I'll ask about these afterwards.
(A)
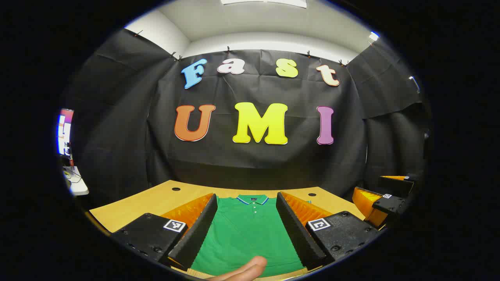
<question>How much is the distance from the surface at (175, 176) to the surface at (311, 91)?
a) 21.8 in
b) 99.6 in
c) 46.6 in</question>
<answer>c)</answer>
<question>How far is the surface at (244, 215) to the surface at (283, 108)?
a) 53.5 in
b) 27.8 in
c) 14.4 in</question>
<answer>b)</answer>
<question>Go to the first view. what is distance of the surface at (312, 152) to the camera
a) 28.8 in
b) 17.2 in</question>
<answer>a)</answer>
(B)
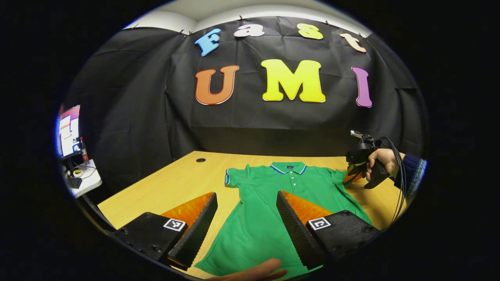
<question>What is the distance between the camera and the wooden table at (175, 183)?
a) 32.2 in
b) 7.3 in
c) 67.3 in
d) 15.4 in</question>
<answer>d)</answer>
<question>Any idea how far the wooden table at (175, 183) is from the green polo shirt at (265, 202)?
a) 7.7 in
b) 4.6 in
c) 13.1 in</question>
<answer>c)</answer>
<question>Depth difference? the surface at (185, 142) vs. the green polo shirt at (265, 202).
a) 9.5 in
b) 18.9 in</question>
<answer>b)</answer>
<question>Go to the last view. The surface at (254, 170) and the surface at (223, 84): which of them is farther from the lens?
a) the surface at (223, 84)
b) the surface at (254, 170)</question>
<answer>a)</answer>
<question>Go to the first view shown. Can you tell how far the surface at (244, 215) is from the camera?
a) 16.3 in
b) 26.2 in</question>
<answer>a)</answer>
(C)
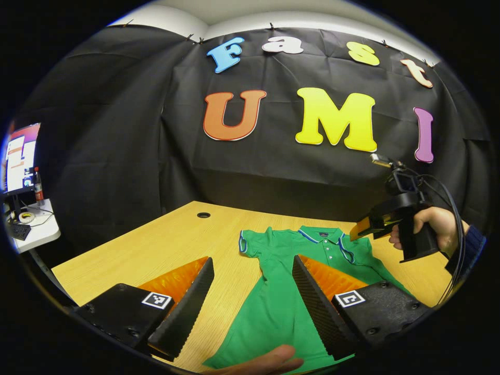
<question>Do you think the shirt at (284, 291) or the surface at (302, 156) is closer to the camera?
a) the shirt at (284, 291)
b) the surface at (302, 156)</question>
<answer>a)</answer>
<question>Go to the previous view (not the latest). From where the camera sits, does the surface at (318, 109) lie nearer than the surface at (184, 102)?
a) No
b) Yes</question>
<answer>b)</answer>
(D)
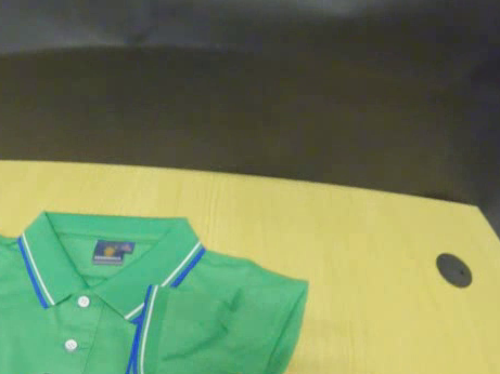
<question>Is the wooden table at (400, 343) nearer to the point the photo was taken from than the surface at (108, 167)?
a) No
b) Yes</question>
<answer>b)</answer>
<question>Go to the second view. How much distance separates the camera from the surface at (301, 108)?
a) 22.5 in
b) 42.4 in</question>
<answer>a)</answer>
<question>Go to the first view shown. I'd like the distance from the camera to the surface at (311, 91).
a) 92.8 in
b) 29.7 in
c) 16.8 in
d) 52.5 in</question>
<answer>b)</answer>
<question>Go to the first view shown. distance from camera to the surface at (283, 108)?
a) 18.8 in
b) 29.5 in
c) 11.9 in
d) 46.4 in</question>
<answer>b)</answer>
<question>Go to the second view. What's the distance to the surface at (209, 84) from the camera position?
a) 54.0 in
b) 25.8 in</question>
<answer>b)</answer>
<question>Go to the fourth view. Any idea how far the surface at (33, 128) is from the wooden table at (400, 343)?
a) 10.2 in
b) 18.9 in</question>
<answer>b)</answer>
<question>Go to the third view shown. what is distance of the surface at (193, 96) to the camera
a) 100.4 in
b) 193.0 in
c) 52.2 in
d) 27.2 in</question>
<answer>d)</answer>
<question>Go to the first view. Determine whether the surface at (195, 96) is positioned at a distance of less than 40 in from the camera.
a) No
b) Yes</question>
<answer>b)</answer>
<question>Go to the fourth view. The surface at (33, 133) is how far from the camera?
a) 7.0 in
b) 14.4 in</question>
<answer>b)</answer>
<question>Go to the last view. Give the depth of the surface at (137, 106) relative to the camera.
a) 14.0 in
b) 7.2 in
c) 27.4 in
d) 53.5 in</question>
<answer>a)</answer>
